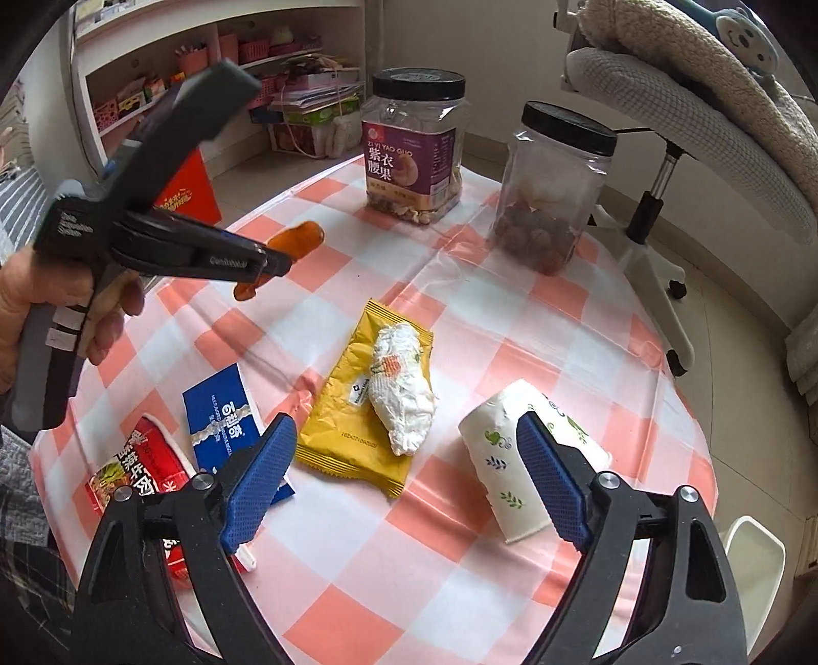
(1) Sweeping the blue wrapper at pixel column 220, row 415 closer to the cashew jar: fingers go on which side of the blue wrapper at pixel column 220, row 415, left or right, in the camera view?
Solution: Left
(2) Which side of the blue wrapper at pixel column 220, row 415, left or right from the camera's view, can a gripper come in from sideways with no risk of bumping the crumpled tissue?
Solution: Left
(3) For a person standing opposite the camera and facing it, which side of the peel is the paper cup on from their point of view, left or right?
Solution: Left
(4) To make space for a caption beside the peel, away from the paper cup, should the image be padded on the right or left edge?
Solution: Left
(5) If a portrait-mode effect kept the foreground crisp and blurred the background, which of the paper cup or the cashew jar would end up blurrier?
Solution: The cashew jar
